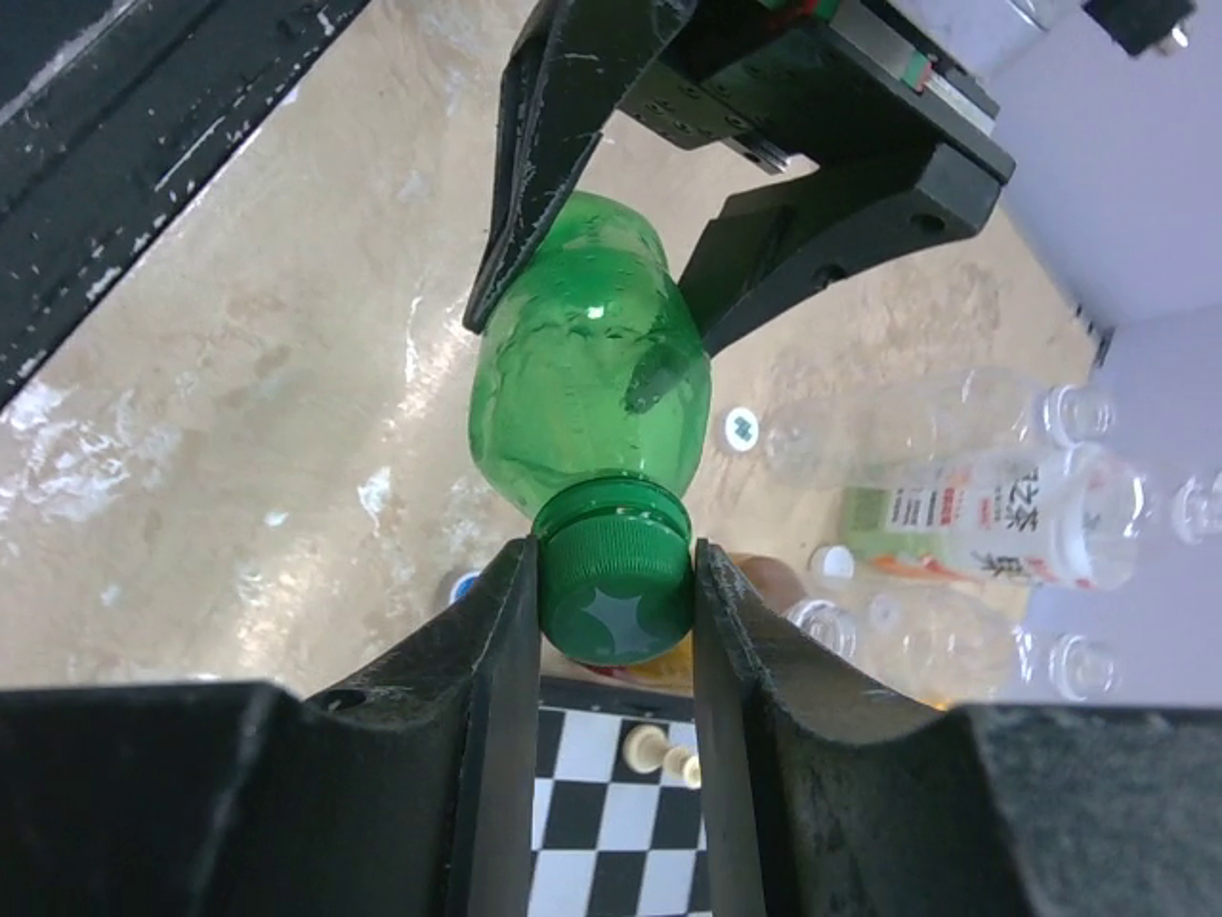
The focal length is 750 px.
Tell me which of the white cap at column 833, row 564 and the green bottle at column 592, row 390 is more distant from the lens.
The white cap
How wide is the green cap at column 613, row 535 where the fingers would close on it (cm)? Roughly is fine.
About 3 centimetres
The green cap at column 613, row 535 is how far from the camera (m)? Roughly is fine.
About 0.13 metres
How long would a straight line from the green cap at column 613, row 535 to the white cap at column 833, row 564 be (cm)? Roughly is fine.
About 43 centimetres
